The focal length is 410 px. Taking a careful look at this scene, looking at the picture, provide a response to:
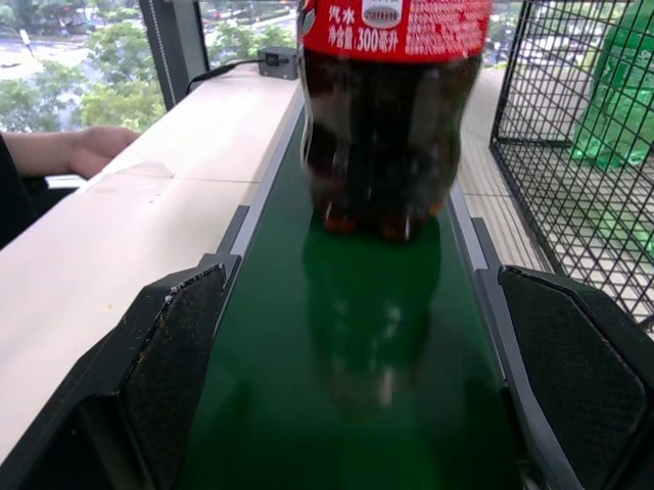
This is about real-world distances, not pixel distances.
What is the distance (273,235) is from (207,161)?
0.733ft

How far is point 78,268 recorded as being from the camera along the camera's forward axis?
24.1 centimetres

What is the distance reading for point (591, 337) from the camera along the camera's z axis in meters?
0.07

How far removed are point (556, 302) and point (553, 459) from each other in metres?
0.04

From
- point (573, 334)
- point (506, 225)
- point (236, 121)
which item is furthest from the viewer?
point (236, 121)

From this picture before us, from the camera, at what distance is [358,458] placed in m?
0.09

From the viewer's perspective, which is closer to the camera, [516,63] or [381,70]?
[381,70]

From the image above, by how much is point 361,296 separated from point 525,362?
0.05 metres

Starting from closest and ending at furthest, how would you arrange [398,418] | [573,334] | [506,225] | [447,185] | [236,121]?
[573,334], [398,418], [447,185], [506,225], [236,121]

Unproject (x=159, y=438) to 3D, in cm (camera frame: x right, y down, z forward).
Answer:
(-2.7, 3.1, 6.5)

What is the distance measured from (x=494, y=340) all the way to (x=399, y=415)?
0.122ft

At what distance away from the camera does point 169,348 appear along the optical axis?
2.68 inches

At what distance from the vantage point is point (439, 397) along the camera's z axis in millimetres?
98

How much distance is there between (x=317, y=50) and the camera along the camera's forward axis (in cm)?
12.0

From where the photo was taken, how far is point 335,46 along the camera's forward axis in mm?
116

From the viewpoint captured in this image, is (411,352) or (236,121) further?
(236,121)

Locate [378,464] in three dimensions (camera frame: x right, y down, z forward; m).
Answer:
(0.011, 0.048, 0.088)

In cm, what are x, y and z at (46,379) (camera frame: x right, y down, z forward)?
(-13.0, 6.2, 18.3)

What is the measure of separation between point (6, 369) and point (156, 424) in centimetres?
17.8

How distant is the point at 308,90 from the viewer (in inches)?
5.40

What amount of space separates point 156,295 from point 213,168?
28.7 centimetres

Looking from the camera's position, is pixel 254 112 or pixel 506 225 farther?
pixel 254 112

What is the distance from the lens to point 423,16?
4.21 inches
